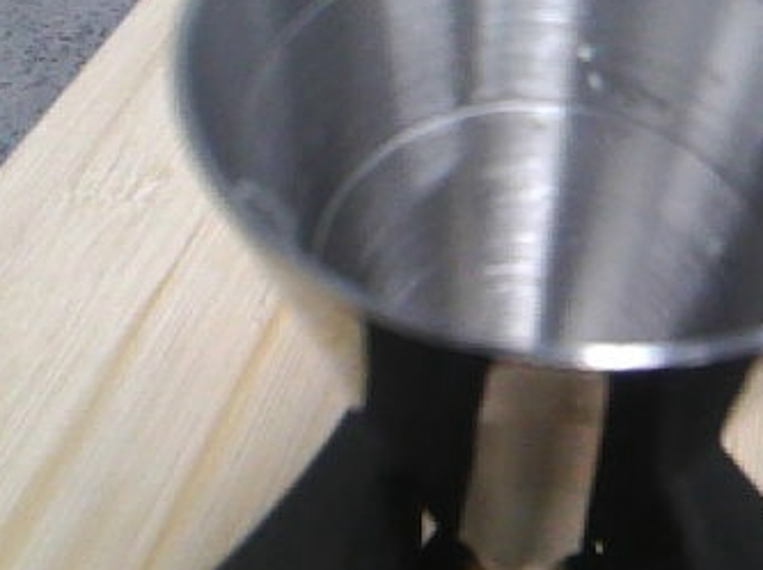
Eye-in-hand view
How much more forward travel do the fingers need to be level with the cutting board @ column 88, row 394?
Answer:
3.0 inches
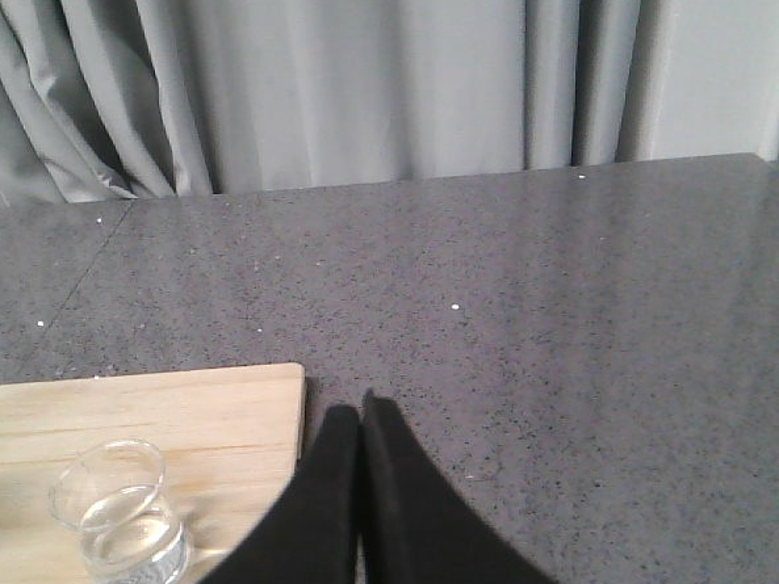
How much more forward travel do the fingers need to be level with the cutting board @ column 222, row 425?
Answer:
9.3 inches
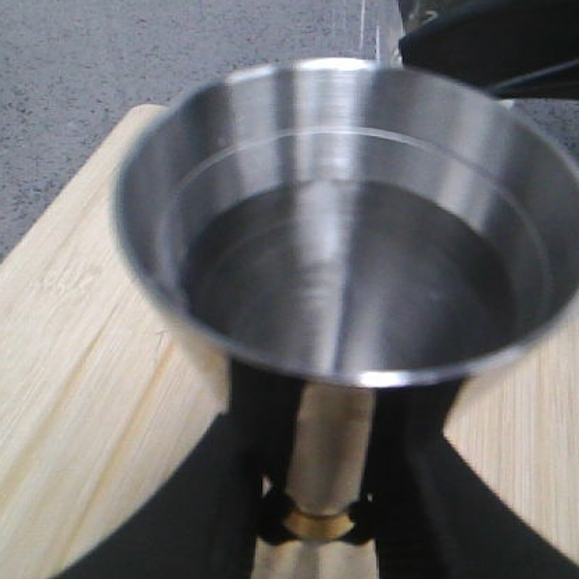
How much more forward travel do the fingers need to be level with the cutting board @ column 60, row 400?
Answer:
3.0 inches
